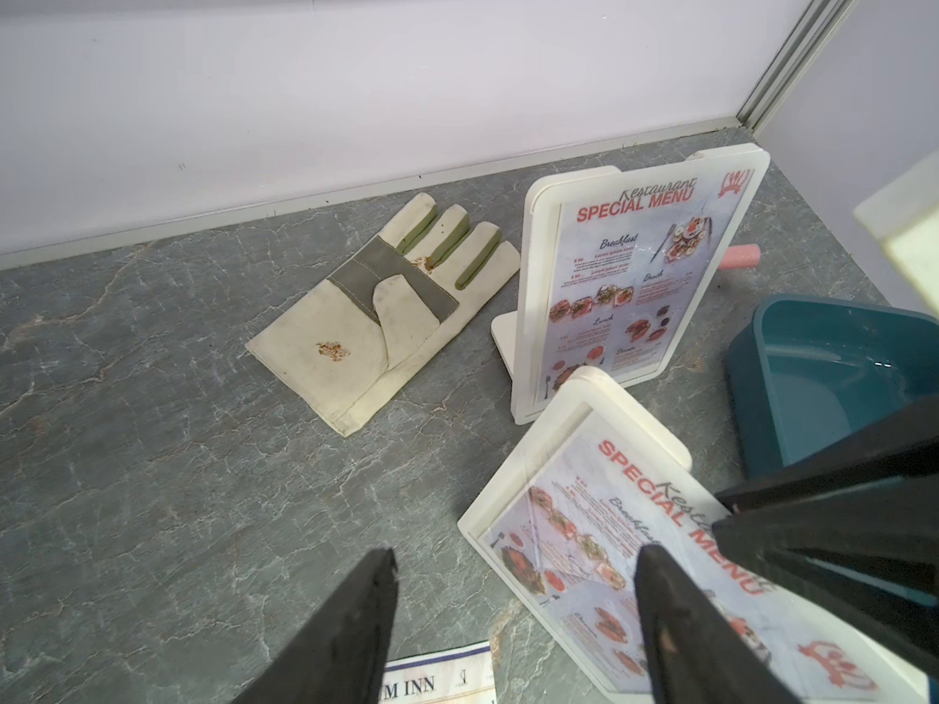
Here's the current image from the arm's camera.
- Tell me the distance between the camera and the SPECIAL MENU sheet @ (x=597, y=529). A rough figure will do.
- approximately 0.19 m
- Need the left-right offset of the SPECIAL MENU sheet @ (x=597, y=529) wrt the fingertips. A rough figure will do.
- right by 0.04 m
